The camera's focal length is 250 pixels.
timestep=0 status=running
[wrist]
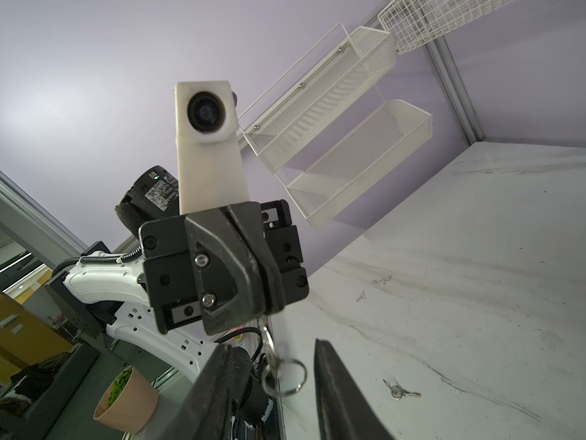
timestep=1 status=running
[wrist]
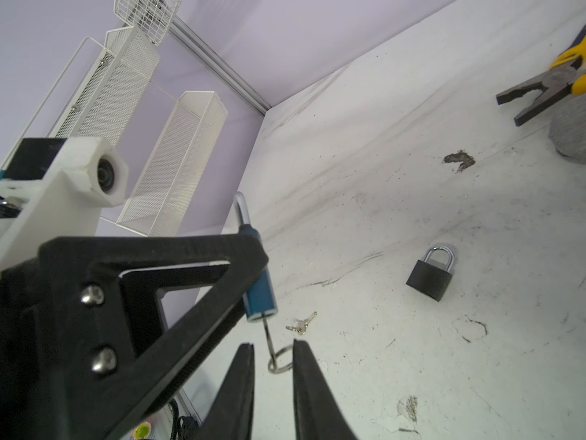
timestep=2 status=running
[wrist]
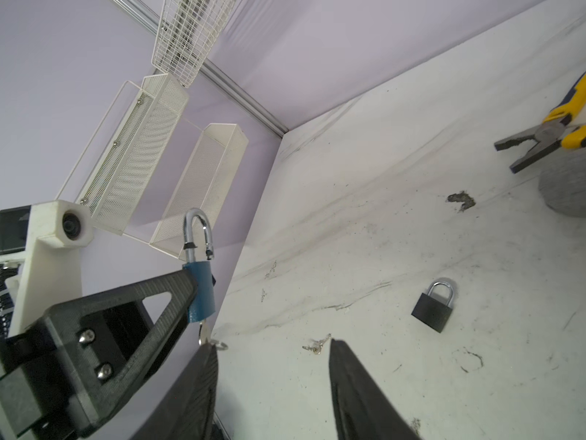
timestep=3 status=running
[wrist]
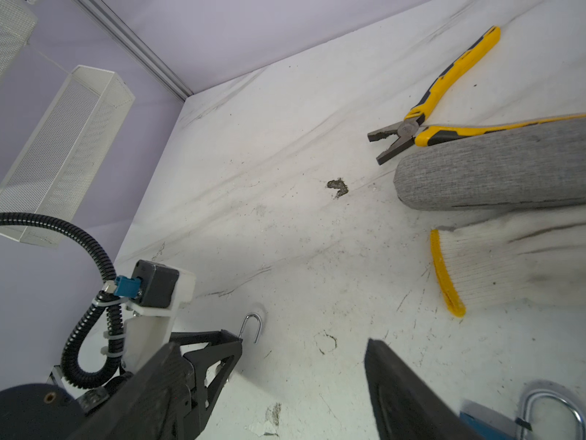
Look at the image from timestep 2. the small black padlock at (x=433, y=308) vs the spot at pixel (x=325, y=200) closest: the small black padlock at (x=433, y=308)
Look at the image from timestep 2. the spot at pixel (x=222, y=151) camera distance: 68.3 centimetres
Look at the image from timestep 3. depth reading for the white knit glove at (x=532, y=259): 19.7 centimetres
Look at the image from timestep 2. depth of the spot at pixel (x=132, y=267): 57.2 centimetres
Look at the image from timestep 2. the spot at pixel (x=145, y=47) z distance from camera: 58.0 centimetres
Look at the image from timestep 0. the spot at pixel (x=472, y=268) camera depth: 45.3 centimetres
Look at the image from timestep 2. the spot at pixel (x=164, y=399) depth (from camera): 6.5 centimetres
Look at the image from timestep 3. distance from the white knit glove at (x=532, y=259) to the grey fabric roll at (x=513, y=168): 6.4 centimetres
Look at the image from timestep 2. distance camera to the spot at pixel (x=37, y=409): 11.1 centimetres
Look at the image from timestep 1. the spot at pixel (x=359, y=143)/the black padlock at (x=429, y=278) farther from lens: the spot at pixel (x=359, y=143)
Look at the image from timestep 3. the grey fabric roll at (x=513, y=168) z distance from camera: 20.5 centimetres
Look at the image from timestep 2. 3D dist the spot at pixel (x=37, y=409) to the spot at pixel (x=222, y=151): 63.7 centimetres
